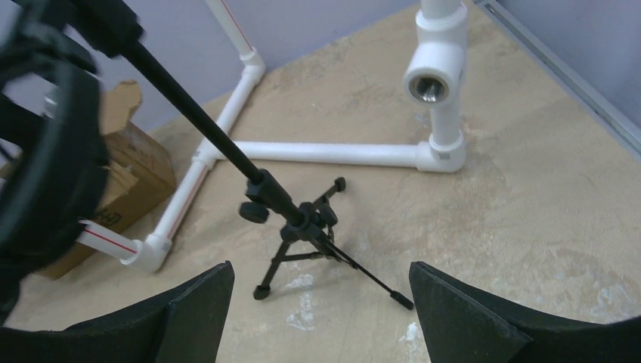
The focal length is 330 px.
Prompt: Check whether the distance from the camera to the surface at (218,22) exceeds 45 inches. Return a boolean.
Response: false

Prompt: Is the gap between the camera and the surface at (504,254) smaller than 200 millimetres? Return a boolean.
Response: false

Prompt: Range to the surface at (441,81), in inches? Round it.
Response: 9 inches

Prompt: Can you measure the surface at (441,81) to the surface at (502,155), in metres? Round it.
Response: 0.18 metres

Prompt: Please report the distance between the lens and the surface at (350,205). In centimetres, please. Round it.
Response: 39 centimetres

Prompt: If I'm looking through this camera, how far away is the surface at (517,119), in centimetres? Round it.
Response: 37 centimetres

